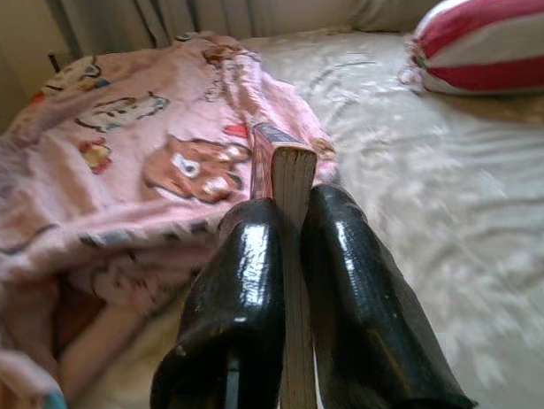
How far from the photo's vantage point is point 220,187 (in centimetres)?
56.3

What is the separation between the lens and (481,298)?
1.261 ft

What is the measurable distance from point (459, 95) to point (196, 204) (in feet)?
2.061

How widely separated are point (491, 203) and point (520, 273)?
5.19 inches

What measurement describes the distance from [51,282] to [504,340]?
46.3 cm

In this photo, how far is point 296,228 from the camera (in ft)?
0.296

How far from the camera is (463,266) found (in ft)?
1.381

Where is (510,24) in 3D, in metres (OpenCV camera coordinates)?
(0.445, -0.336, 0.652)

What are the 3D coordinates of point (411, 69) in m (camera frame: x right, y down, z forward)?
(0.335, -0.324, 0.841)

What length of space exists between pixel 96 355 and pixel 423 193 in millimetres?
471

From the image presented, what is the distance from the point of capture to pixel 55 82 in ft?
3.241

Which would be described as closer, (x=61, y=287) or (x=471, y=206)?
(x=61, y=287)

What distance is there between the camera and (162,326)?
1.273 feet

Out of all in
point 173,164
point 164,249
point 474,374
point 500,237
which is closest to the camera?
point 474,374

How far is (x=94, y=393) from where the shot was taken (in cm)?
33.5

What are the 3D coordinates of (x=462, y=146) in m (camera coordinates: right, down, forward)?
(0.338, -0.103, 0.625)

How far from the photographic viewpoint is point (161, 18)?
4.181 ft

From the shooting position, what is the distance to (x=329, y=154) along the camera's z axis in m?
0.589

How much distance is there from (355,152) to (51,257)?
49.2 centimetres

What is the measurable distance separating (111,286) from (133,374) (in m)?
0.090

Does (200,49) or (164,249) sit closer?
(164,249)

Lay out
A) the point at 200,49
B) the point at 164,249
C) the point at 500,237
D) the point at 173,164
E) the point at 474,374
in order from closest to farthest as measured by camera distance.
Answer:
the point at 474,374 < the point at 164,249 < the point at 500,237 < the point at 173,164 < the point at 200,49

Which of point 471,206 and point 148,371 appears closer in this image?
point 148,371
